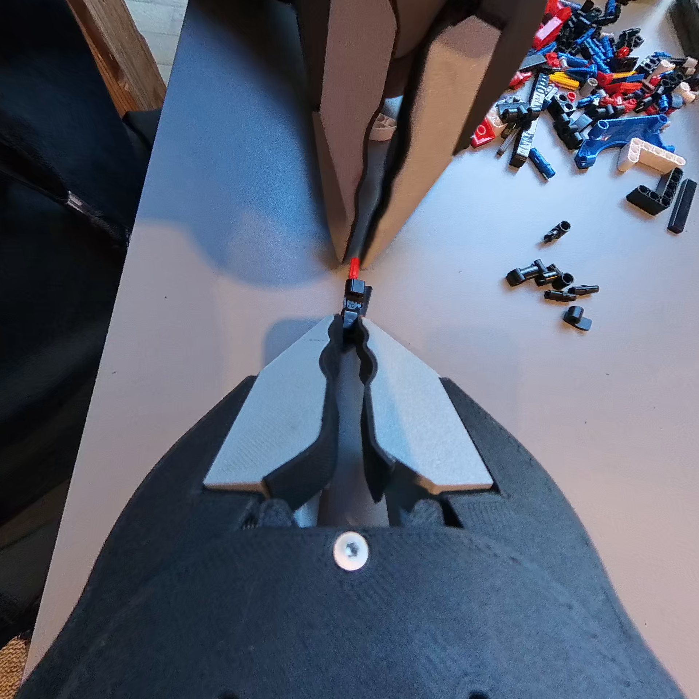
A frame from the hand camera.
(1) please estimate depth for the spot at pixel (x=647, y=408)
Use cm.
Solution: Somewhere near 15.9 cm.
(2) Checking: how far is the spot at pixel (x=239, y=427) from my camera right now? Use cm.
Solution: Somewhere near 7.8 cm.
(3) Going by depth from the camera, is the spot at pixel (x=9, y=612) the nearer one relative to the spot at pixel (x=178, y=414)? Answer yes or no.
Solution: no
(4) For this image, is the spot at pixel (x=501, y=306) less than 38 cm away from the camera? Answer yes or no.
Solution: yes
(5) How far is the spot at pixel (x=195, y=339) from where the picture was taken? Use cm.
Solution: I'd estimate 14.6 cm.
